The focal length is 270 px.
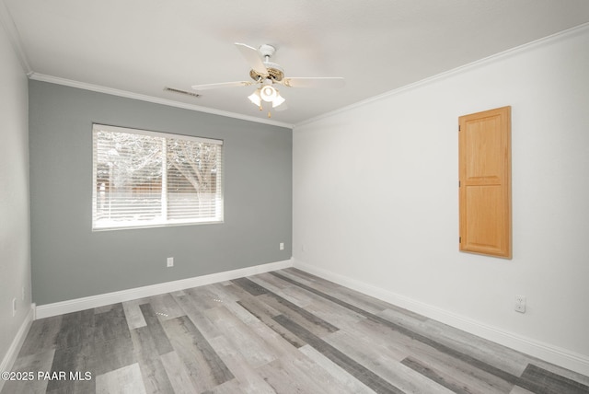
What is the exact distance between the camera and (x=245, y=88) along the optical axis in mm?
3268

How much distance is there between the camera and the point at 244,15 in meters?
1.93

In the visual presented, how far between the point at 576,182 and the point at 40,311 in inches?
204

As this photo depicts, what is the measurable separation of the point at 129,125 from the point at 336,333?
3.46 m

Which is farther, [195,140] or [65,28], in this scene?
[195,140]

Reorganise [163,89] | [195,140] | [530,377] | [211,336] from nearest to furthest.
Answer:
[530,377] < [211,336] < [163,89] < [195,140]

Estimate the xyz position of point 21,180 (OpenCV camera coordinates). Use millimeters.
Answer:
(-2586, -153, 2588)

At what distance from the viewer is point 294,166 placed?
504 cm

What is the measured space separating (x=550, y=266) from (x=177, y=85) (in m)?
4.06

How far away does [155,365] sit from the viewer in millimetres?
2184

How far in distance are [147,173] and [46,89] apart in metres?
1.32

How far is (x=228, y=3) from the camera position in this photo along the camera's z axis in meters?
1.82

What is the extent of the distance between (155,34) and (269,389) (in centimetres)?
283

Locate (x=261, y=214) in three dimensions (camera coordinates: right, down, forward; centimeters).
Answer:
(-56, 29, 469)

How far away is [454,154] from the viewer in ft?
9.32

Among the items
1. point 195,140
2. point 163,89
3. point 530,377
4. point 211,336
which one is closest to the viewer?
point 530,377

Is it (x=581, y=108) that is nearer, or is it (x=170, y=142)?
(x=581, y=108)

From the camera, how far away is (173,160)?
3.85 meters

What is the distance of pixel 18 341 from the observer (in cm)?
237

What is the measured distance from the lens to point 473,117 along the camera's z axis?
8.74ft

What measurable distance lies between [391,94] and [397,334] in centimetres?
272

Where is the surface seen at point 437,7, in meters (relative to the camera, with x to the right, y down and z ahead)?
(0.97, -1.28, 1.84)

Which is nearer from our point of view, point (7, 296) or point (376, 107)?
point (7, 296)
